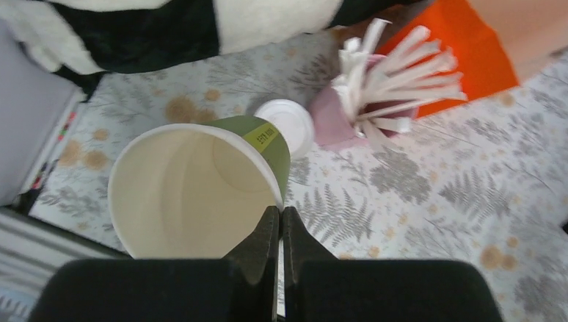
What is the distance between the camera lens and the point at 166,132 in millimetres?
152

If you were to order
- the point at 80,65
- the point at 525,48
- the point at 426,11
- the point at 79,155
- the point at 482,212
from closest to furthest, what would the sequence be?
the point at 525,48, the point at 426,11, the point at 80,65, the point at 79,155, the point at 482,212

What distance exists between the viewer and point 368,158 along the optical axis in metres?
0.54

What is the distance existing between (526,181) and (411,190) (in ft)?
0.82

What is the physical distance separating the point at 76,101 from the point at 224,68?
221mm

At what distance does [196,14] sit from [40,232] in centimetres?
38.2

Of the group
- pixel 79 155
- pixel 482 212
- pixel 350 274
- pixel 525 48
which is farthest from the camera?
pixel 482 212

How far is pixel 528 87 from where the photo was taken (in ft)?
1.98

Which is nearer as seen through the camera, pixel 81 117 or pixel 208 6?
pixel 208 6

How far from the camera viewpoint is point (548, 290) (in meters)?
0.60

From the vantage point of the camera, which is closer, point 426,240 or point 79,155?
point 79,155

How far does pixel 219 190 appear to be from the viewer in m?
0.22

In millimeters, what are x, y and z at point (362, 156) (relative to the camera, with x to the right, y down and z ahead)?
(135, -8, 538)

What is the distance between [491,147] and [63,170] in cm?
72.2

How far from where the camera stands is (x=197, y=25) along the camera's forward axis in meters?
0.33

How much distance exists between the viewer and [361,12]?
1.405ft

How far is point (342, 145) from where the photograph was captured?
1.685ft

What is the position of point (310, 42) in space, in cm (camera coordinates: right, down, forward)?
(4.3, -19.7, 52.8)

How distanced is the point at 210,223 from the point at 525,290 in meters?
0.68

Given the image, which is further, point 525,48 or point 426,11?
point 426,11

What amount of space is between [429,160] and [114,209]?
534 mm

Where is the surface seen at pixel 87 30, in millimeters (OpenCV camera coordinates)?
(-196, -130, 317)

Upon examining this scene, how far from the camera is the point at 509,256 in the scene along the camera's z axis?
58.5 cm
